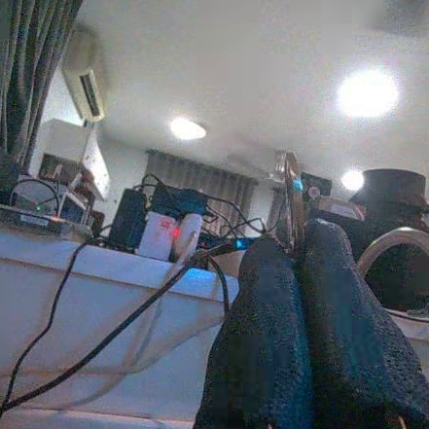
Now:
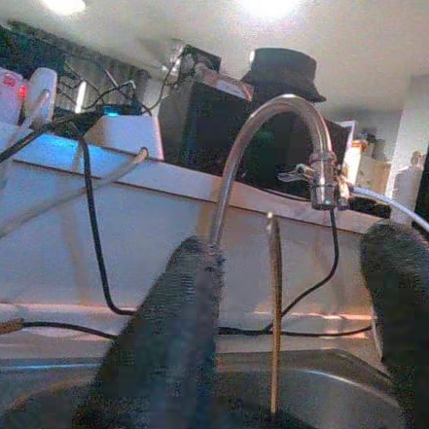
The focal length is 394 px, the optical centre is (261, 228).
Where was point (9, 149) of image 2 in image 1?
[166, 284]
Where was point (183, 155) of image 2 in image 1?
hidden
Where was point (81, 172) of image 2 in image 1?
[220, 300]
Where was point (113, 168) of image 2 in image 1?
hidden
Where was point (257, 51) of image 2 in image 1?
[365, 172]
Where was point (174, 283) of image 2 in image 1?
on the gripper
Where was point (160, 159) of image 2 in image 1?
hidden
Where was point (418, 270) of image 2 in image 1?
on the gripper
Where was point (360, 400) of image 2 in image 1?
out of view
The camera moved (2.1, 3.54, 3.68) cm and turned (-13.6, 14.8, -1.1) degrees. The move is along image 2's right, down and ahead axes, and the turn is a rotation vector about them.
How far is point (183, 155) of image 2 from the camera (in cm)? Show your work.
In image 1: hidden, so can't triangulate
Depth by eye ≈ 60.1 cm
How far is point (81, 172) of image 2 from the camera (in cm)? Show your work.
In image 1: (220, 300)
Lens distortion: small
Without the rotation = (220, 300) rotated by (13.6, -14.8, 1.1) degrees = (112, 205)
Shift in y = 205 - 172 = 33 px
Pixels from centre = 205 - 228 = -23 px
Depth = (focal length * move down - pixels from centre * move ahead) / shift = (394 * 3.54 - (-23) * 3.68) / 33 = (1394.76 - (-84.64)) / 33 = 1479.4 / 33 = 44.8 cm
